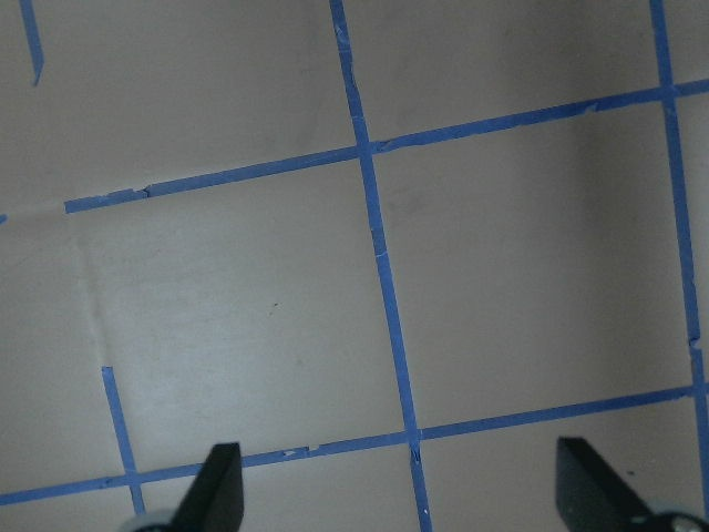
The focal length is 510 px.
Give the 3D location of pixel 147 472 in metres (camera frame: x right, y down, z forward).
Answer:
(-0.183, 0.180, 0.452)

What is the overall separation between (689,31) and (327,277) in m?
0.34

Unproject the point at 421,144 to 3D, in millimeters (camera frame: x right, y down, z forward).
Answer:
(52, -97, 405)

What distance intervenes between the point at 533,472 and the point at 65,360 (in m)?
0.41

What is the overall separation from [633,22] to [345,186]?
0.25 meters

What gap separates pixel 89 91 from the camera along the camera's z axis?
0.41m

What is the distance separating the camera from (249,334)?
433 millimetres

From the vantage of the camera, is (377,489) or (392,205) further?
(377,489)

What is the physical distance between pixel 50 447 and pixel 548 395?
0.43 m

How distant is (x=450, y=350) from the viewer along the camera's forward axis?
43.1 centimetres

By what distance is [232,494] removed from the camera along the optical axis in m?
0.14

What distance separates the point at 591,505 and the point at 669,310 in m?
0.36

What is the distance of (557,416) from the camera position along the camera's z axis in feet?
1.43

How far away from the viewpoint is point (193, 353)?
0.44 metres

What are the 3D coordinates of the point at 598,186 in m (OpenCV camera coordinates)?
(0.192, -0.064, 0.407)

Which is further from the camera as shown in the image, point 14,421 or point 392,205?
point 14,421

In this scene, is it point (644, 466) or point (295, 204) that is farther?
point (644, 466)

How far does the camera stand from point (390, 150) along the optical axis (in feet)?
1.33

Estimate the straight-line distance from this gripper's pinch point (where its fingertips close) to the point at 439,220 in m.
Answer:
0.28

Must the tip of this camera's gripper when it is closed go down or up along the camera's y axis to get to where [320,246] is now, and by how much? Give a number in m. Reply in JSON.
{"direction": "up", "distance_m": 0.075}

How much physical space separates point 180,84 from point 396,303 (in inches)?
9.60

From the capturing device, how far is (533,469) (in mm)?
445

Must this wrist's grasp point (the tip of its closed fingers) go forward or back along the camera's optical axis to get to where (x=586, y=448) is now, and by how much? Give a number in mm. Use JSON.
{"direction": "back", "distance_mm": 25}

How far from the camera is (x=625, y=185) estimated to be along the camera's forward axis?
40.6 cm

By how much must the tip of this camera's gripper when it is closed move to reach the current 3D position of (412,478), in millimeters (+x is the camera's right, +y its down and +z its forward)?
(37, 126, 288)
